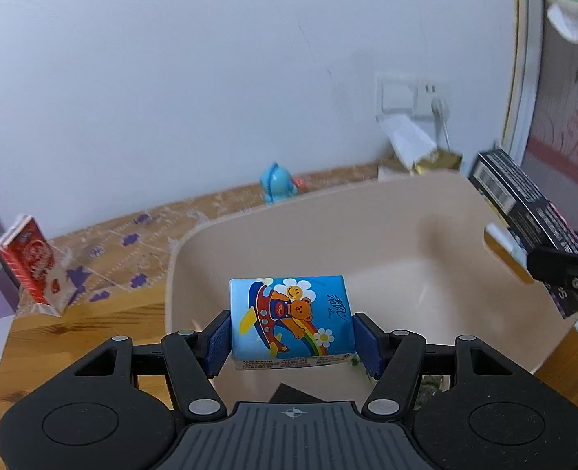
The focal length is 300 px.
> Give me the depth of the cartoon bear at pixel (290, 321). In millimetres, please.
Close to 137mm.
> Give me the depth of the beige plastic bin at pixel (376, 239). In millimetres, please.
Close to 304mm.
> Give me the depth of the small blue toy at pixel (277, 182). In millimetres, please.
Close to 422mm.
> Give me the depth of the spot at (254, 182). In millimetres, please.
Close to 534mm.
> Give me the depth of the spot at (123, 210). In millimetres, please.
Close to 498mm.
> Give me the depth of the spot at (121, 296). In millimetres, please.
Close to 339mm.
